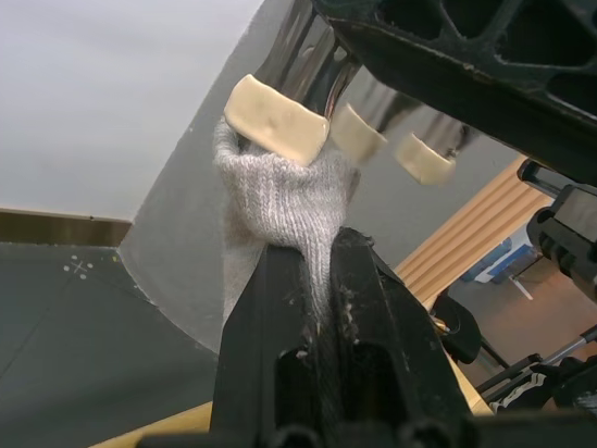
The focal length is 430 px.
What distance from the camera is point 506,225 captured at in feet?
1.219

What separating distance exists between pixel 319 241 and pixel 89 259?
3.354 feet

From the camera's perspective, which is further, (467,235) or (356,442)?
(467,235)

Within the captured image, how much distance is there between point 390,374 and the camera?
0.199 ft

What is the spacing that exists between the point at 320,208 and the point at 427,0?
0.129 ft

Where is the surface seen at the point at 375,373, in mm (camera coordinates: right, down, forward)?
(11, 22, 63)

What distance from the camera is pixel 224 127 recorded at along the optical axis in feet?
0.299

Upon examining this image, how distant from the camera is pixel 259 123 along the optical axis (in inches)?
3.34

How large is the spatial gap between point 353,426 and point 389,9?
58 mm

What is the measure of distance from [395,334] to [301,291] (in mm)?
16

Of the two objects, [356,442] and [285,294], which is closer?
[356,442]

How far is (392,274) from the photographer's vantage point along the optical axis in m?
0.079

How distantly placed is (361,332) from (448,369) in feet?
0.045

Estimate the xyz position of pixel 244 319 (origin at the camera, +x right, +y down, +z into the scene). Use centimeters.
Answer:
(-0.9, 1.6, 7.0)

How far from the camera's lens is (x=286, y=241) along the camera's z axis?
82mm

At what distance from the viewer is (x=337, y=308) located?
0.234 ft

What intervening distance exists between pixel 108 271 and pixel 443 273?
2.685ft

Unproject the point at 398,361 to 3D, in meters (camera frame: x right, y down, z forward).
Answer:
(0.014, 0.019, 0.061)

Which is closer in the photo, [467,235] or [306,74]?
[306,74]

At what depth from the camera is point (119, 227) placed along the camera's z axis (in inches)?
40.57

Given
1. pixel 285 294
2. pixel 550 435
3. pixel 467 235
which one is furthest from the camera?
pixel 467 235

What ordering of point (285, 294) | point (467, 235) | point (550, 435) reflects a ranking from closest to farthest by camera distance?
point (550, 435) < point (285, 294) < point (467, 235)

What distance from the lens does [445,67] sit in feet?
0.208
